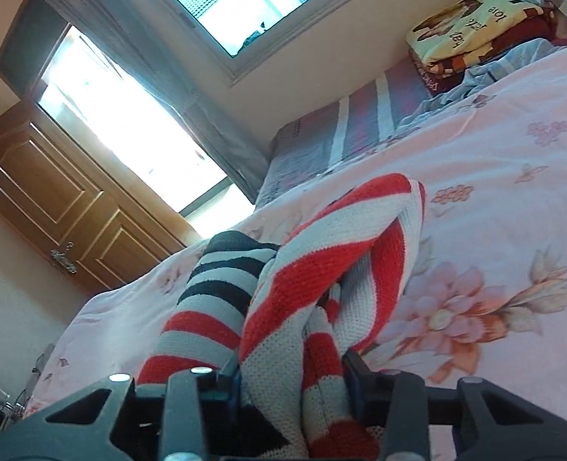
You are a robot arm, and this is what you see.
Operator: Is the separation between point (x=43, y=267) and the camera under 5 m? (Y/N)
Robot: Y
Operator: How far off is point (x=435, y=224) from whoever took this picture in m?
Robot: Measured from the camera, point (x=435, y=224) is 0.300 m away.
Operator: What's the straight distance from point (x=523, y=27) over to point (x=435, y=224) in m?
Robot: The estimated distance from point (x=435, y=224) to point (x=523, y=27) is 1.034 m.
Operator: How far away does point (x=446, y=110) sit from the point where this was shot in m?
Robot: The camera is separated from point (x=446, y=110) by 0.404 m.
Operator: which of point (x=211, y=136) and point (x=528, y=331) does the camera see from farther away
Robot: For point (x=211, y=136) versus point (x=528, y=331), the deeper object is point (x=211, y=136).
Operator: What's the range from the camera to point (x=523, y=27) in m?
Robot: In this image, the depth of point (x=523, y=27) is roughly 0.857 m.
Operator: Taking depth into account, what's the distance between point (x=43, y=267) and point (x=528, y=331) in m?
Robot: In the real scene, point (x=43, y=267) and point (x=528, y=331) are separated by 2.415 m, point to point.
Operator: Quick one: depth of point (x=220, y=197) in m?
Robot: The z-distance from the camera to point (x=220, y=197) is 3.567 m.
